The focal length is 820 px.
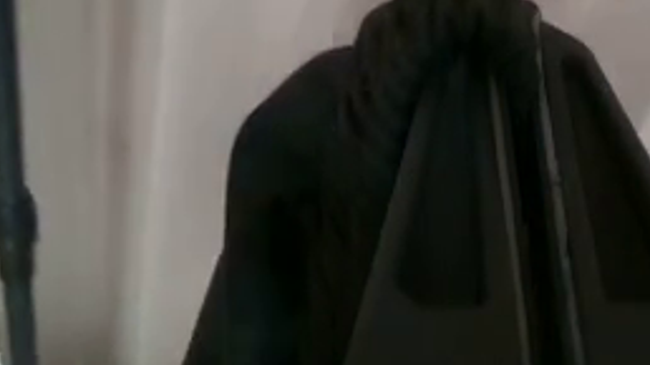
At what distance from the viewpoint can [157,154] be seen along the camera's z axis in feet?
2.66

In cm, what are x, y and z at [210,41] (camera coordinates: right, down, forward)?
(-9.3, -11.8, 69.4)

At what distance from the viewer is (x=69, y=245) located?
3.541 ft

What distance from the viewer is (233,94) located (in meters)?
0.75

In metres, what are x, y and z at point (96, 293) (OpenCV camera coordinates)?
(-0.298, 0.144, 1.179)

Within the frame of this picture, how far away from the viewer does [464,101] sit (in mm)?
104

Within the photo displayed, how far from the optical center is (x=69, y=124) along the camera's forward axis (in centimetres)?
90.6

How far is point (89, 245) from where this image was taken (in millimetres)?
1091

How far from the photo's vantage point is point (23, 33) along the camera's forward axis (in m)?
0.79

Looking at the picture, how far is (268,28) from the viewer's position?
27.33 inches

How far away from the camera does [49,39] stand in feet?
2.64
